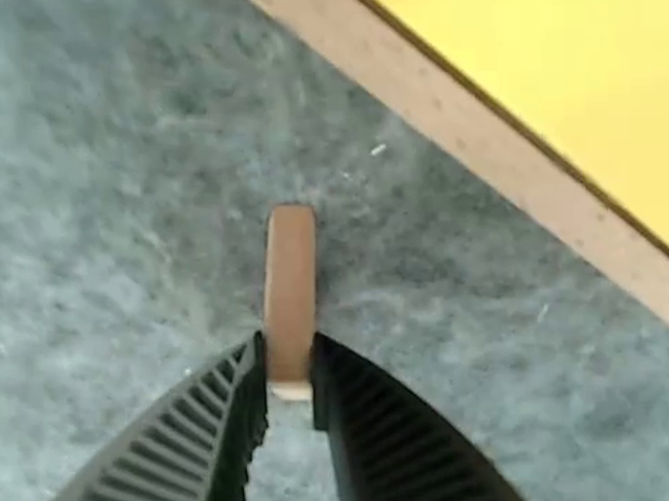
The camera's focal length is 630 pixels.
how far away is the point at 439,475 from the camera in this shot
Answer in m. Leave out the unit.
0.087
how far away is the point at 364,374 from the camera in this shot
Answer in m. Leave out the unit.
0.109
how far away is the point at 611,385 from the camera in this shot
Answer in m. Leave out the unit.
0.136
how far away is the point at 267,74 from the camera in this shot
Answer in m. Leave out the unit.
0.103
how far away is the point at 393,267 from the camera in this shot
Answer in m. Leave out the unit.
0.121
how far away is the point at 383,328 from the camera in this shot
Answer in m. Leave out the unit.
0.128
